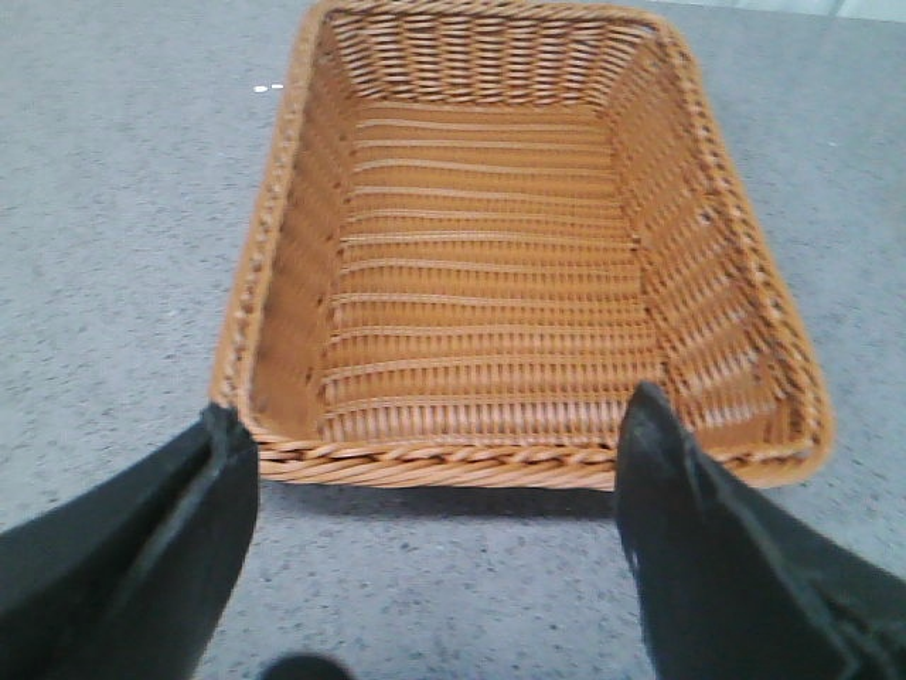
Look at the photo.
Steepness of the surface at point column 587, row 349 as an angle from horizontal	0°
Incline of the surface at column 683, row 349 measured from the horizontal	56°
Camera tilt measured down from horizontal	52°
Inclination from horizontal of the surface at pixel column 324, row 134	68°
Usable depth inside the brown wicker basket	2 in
